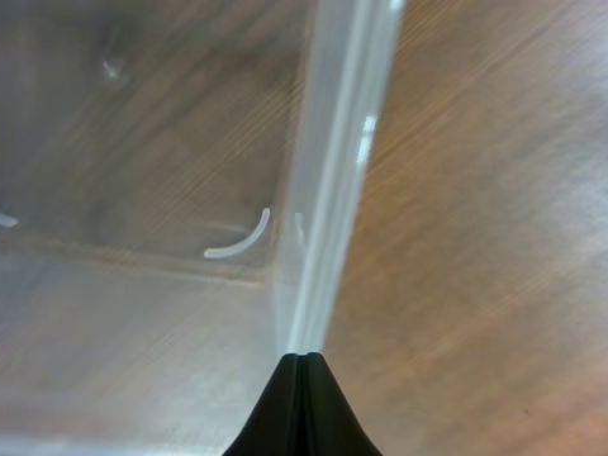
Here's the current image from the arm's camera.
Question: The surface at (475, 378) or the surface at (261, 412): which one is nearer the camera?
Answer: the surface at (261, 412)

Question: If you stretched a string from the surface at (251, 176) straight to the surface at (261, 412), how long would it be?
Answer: 13.4 centimetres

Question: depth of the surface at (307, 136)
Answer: 18.1 centimetres

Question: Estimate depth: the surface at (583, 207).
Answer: 19.2 centimetres

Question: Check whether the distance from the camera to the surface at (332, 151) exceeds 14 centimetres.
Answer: yes

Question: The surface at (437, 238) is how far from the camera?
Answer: 19.7 centimetres

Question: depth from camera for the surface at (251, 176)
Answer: 18.7 centimetres

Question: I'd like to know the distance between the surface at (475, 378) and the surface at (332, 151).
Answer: 14.7 centimetres

